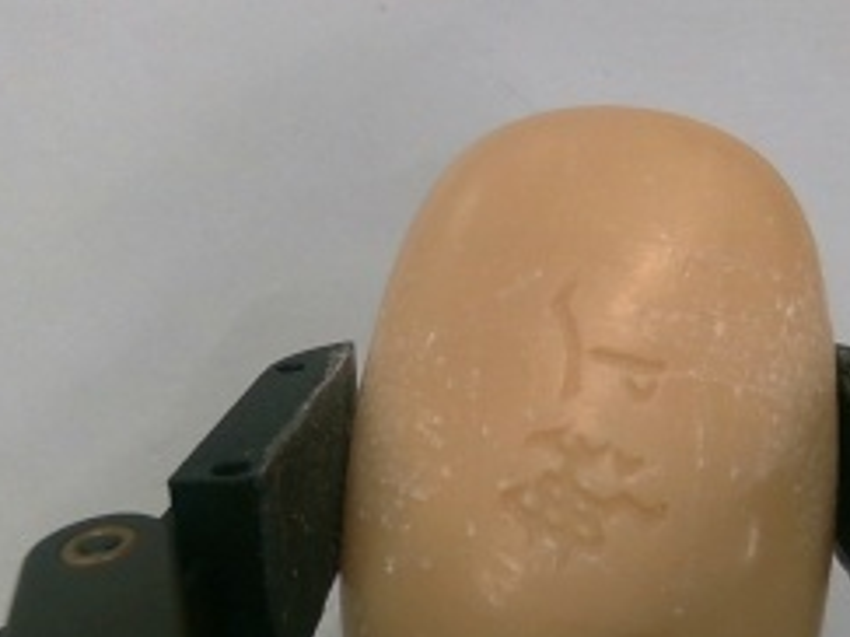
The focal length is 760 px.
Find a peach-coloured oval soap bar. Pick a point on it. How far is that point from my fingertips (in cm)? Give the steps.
Where the fingertips would meet: at (569, 384), depth ≈ 10.8 cm
Peach-coloured oval soap bar: at (589, 512), depth ≈ 7.9 cm
Forward = object depth − fingertip depth = 7.9 − 10.8 = -2.9 cm
Right of the fingertips ≈ 0.1 cm
Down from the fingertips ≈ 1.5 cm
Total distance = √(forward² + right² + down²) = √((-2.9)² + 0.1² + 1.5²) = 3.3 cm
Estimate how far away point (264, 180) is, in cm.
17.2
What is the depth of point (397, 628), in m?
0.084
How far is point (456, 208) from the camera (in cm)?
9.6
